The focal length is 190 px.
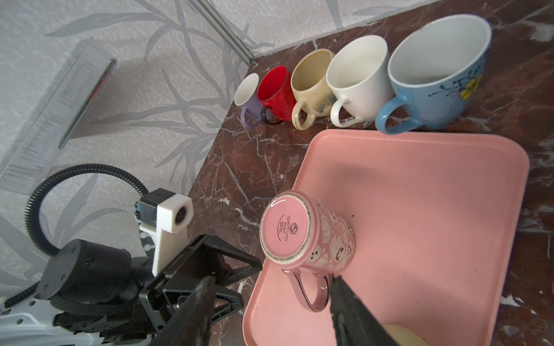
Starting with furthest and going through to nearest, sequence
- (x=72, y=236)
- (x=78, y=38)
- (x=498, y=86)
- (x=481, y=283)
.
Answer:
(x=72, y=236) > (x=78, y=38) > (x=498, y=86) > (x=481, y=283)

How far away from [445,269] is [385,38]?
1.253 feet

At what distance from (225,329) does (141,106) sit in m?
0.623

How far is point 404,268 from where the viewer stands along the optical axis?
0.236 meters

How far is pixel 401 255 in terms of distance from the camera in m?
0.242

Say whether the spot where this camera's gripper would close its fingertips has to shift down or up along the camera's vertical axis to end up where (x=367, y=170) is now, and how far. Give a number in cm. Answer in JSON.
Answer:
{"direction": "up", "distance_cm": 5.6}

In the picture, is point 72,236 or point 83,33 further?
point 72,236

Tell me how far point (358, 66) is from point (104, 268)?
1.380ft

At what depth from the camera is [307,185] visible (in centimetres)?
37.0

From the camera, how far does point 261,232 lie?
0.247m

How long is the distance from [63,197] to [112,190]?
4.29 inches

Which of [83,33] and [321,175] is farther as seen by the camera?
[83,33]

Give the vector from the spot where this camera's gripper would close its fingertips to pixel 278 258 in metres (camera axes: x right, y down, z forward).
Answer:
(0.011, 0.038, 0.124)

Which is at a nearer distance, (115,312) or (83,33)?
(115,312)

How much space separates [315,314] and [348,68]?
0.351 m

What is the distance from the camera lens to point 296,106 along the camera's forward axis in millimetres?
355

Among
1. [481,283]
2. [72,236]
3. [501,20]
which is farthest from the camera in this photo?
[72,236]

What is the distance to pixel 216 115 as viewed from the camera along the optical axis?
76.8cm

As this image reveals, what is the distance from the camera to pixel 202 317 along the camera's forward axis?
7.6cm

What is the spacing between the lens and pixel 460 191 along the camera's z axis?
0.228 meters

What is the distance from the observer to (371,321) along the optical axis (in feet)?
0.215

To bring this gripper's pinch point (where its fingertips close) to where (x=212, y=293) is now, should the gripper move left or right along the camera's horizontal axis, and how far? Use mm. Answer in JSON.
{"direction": "left", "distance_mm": 25}

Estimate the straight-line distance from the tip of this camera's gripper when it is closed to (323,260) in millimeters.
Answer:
152

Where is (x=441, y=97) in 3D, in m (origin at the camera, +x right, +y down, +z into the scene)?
(0.181, -0.076, 0.205)

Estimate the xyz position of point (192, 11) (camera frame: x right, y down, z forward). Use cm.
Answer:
(-25.2, -49.8, 63.6)

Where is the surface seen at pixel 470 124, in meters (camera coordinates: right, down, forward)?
(0.255, -0.059, 0.247)

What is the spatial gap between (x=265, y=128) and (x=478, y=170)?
1.333 feet
